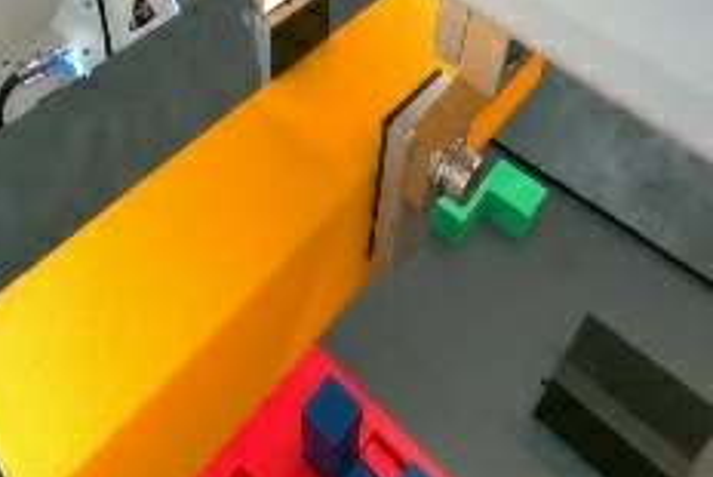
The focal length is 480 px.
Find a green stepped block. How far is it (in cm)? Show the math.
Position in the image: (511, 201)
Opposite edges: (446, 242), (536, 183)
Size in the image = √((536 - 446)² + (242 - 183)²) = 108 px
Real size ≈ 11.5 cm
Distance = focal length · real size / size in the image = 480 · 11.5 / 108 = 51.1 cm
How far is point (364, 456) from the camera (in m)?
0.38
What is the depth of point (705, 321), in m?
0.49
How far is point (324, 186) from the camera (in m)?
0.13
